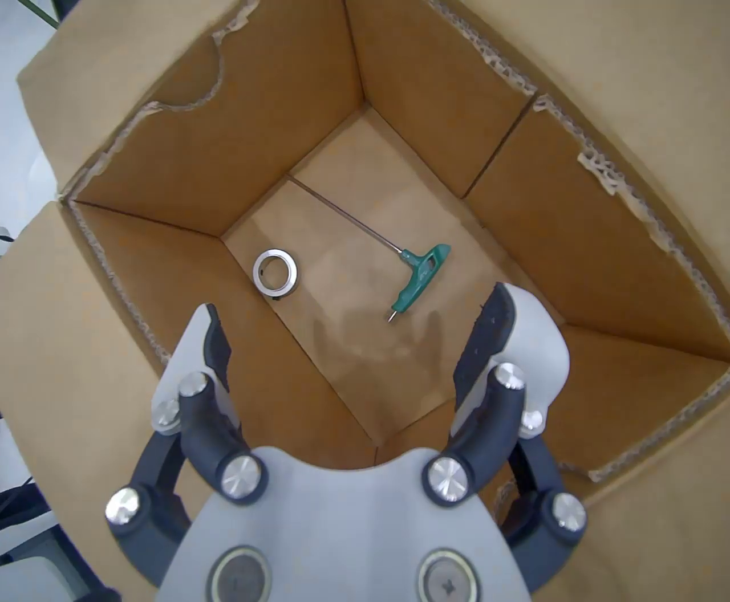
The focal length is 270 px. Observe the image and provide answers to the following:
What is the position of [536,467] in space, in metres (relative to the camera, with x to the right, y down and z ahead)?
(0.052, 0.051, 0.072)

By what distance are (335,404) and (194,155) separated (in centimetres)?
25.0

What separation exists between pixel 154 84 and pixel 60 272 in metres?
0.127

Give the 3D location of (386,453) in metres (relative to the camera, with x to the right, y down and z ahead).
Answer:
(0.030, 0.160, 0.254)

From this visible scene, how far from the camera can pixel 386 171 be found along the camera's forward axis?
0.897 feet

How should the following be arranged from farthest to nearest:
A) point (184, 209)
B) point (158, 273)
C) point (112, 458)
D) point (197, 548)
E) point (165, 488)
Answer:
point (184, 209)
point (158, 273)
point (112, 458)
point (165, 488)
point (197, 548)

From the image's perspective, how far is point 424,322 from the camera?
27.0 centimetres

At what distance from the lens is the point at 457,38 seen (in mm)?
122

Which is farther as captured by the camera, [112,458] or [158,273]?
[158,273]

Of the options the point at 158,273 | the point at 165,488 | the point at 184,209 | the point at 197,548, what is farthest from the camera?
the point at 184,209

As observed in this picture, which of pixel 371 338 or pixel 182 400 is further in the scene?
pixel 371 338

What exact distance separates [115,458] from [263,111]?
25.9 cm

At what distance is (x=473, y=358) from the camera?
0.092 metres

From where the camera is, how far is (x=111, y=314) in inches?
5.82

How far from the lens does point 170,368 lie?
0.087 m

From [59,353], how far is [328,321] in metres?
0.203

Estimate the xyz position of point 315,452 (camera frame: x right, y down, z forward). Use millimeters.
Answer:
(-29, 120, 194)

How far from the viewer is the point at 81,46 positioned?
0.510 ft

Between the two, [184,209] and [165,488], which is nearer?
[165,488]

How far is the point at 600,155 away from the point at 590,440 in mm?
141

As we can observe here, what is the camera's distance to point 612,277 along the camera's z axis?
0.152 m

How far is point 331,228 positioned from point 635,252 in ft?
0.778

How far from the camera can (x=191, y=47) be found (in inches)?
5.83
